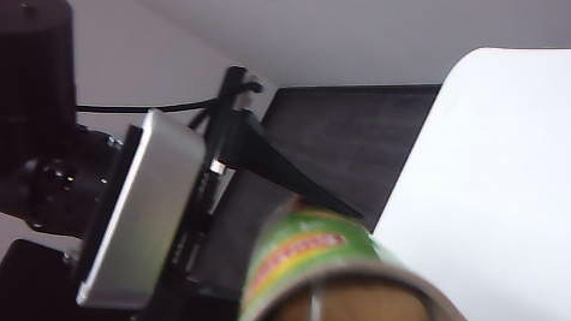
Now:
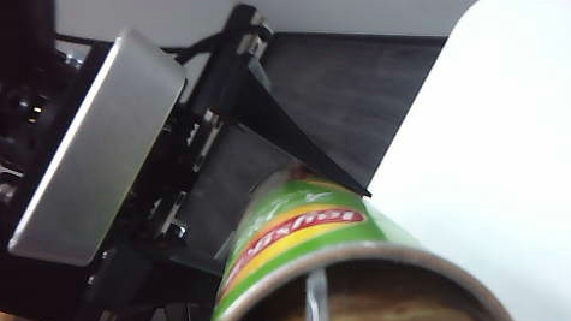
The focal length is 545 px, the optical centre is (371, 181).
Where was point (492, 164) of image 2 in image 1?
[486, 211]
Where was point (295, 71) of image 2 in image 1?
[299, 123]
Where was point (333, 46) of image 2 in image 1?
[336, 97]
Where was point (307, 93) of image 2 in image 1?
[312, 144]
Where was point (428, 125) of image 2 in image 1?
[425, 175]
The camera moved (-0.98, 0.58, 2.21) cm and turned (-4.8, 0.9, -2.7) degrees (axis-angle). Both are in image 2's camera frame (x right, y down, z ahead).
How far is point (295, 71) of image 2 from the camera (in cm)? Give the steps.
In image 1: (299, 123)
Lens distortion: small
Without the rotation = (299, 123) rotated by (4.8, -0.9, 2.7) degrees = (293, 73)
Shift in x = 293 - 295 = -2 px, too small to triangulate
Estimated depth ≈ 294.0 cm
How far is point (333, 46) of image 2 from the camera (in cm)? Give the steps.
In image 1: (336, 97)
Lens distortion: small
Without the rotation = (336, 97) rotated by (4.8, -0.9, 2.7) degrees = (332, 48)
Shift in y = 48 - 46 = 2 px, too small to triangulate
Estimated depth ≈ 268.2 cm
